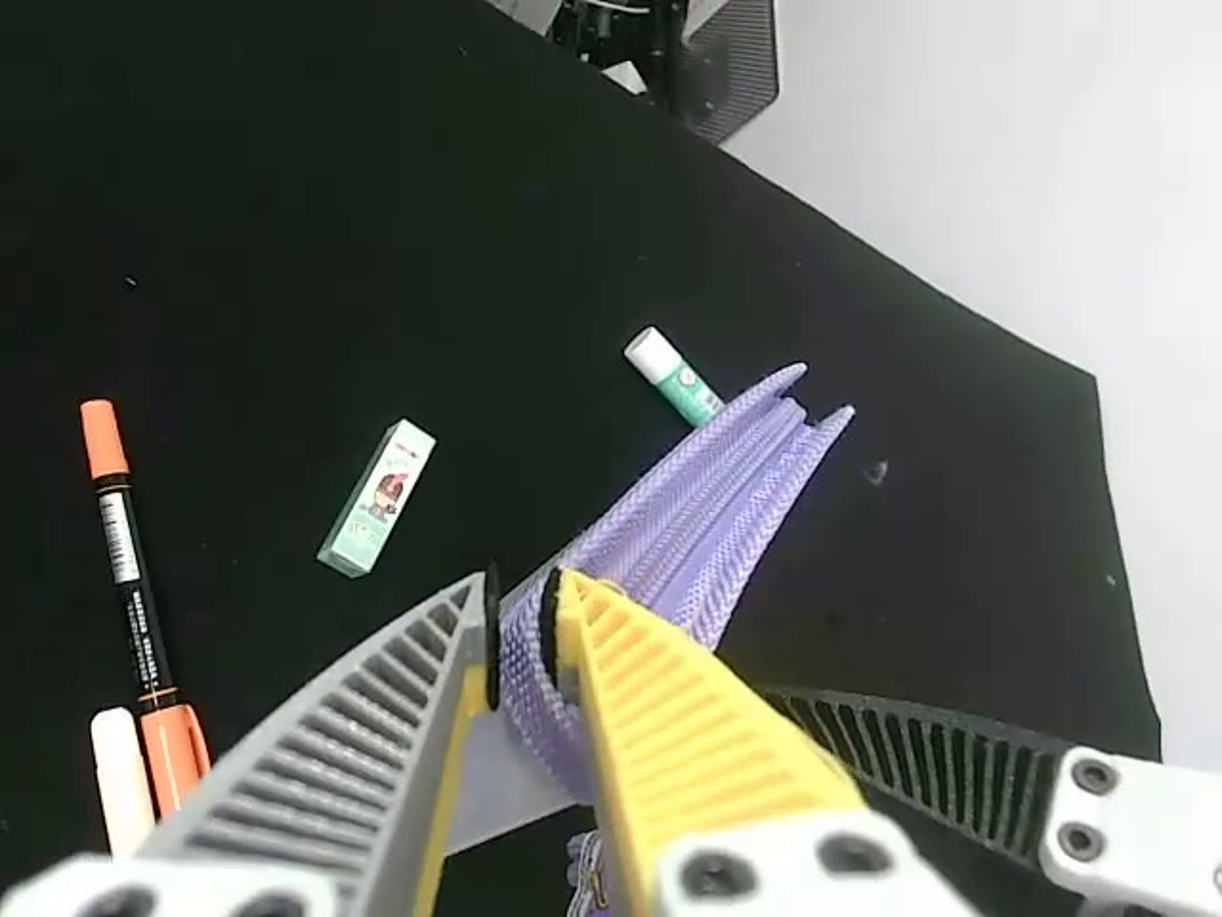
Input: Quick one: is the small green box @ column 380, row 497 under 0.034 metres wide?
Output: yes
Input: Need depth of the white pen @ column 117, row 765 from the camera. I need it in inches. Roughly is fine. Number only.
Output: 10
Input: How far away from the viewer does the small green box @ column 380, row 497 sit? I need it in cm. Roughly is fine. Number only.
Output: 34
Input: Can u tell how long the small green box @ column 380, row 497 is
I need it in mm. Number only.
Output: 67
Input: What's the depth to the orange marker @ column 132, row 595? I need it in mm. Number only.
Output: 280
